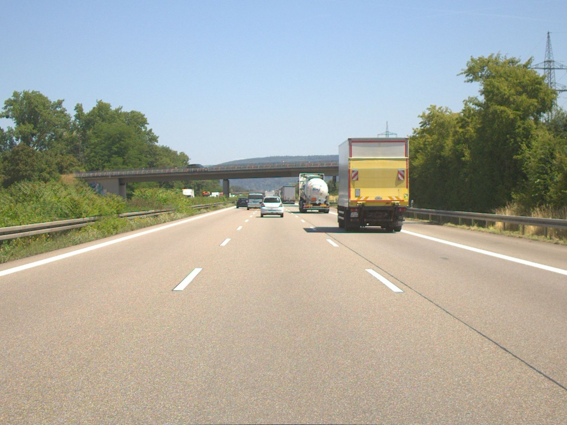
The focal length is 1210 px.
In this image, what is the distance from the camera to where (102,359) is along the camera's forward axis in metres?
11.1

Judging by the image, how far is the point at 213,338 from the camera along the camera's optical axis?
508 inches

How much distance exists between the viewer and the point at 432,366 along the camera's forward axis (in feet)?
35.7

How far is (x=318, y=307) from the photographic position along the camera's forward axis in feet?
54.0

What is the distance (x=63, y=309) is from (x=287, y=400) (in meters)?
7.51

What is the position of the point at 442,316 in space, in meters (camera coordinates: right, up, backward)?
(2.01, -1.31, -15.39)

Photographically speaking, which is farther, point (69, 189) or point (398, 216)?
point (398, 216)

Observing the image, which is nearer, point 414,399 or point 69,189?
point 414,399

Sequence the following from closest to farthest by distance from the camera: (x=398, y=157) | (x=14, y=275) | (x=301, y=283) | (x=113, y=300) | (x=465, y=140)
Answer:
(x=113, y=300) → (x=301, y=283) → (x=14, y=275) → (x=398, y=157) → (x=465, y=140)

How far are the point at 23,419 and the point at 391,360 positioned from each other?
164 inches

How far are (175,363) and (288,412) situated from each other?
2.53 metres

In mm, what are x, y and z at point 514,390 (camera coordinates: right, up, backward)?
(1798, -1380, -9462)

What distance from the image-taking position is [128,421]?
8.14 meters

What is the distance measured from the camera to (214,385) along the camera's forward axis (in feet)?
31.8

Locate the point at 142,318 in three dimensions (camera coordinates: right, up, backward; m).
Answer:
(-1.72, -1.28, -14.82)

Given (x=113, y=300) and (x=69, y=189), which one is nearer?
(x=113, y=300)

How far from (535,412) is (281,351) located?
372cm

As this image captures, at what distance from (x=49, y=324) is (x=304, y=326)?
116 inches

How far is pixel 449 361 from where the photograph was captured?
11.2 m

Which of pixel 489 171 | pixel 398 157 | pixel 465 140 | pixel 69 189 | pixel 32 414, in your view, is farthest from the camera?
pixel 465 140

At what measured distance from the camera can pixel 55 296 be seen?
17.8 m

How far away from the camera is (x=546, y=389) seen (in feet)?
31.6

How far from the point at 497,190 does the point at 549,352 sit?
5732 centimetres
